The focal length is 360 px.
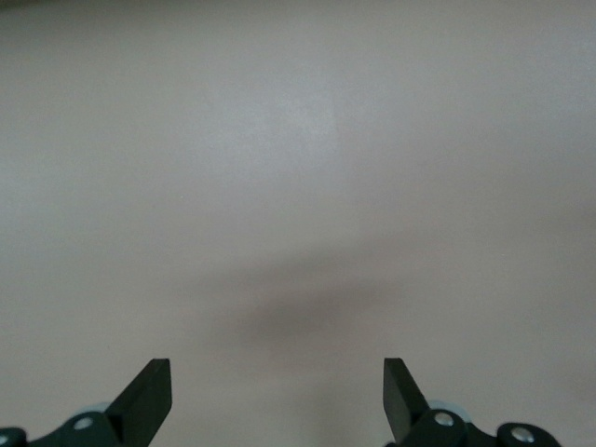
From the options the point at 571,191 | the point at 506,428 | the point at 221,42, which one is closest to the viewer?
the point at 506,428

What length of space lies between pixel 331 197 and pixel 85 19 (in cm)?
47.1

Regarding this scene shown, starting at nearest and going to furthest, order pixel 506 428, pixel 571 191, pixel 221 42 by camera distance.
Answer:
1. pixel 506 428
2. pixel 221 42
3. pixel 571 191

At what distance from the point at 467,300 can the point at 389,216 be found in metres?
0.201

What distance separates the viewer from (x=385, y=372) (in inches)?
6.18

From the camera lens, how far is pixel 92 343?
2.038ft

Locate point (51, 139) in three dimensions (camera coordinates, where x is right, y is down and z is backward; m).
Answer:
(-0.401, -0.142, -0.575)

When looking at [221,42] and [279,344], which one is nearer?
[221,42]

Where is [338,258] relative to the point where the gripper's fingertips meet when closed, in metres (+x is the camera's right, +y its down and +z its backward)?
(0.073, -0.011, -0.442)

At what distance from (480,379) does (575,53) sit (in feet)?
1.844

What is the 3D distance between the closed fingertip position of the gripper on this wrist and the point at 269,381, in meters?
0.516

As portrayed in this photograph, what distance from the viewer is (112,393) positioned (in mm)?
634

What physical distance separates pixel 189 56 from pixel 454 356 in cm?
66.9

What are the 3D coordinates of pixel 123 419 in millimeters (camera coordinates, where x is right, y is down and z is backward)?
(-57, 61, -114)

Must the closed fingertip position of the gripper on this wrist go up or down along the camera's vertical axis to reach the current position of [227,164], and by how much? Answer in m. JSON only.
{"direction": "up", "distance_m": 0.164}

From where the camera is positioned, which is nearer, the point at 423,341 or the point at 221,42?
the point at 221,42

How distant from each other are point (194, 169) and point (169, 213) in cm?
8.3

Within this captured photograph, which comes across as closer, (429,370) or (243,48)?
(243,48)

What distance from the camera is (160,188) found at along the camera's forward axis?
58.8cm

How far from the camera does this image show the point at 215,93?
569 mm

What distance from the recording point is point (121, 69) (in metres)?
0.562

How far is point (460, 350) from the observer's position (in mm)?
631

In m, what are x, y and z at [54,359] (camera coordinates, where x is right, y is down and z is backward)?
(-0.430, 0.231, -0.624)

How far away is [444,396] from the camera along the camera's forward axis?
64.2 centimetres

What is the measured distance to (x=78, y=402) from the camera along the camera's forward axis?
635 millimetres

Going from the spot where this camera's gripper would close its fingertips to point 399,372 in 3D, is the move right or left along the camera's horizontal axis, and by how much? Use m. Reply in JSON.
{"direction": "right", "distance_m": 0.047}

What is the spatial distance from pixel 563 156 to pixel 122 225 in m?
0.737
